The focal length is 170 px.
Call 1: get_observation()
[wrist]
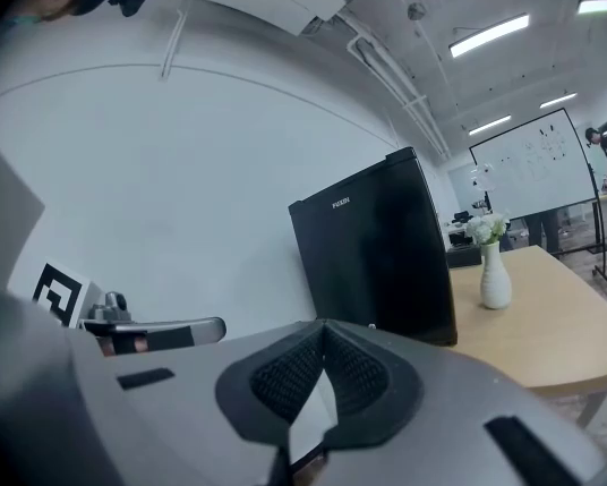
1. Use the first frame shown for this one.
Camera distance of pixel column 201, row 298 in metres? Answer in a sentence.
Looking through the camera, pixel column 201, row 298 is about 0.539 m away.
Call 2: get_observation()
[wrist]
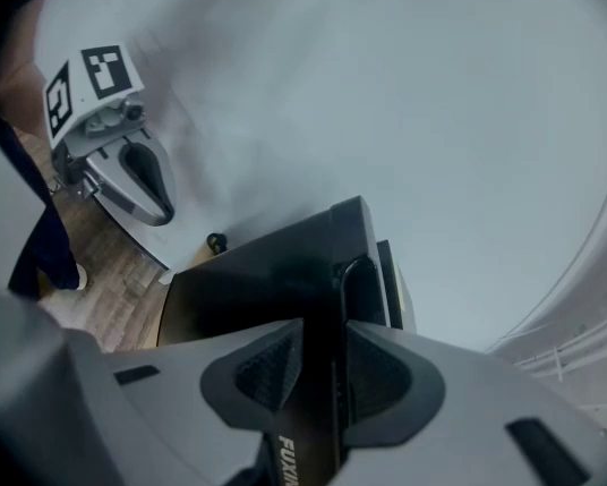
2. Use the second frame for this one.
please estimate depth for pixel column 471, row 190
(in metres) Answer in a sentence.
In camera coordinates, pixel column 471, row 190 has a depth of 0.265 m.
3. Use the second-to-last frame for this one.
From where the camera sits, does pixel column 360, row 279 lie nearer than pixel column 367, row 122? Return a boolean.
true
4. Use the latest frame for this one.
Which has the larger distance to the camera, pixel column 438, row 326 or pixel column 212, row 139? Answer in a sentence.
Checking pixel column 438, row 326 against pixel column 212, row 139, the farther from the camera turns out to be pixel column 438, row 326.
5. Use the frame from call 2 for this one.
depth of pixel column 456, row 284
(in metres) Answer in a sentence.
The depth of pixel column 456, row 284 is 0.512 m.
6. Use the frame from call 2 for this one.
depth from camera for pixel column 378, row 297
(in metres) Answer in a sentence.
The distance between the camera and pixel column 378, row 297 comes out to 0.106 m.
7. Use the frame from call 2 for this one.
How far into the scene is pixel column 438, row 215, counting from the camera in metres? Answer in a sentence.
Pixel column 438, row 215 sits 0.334 m from the camera.
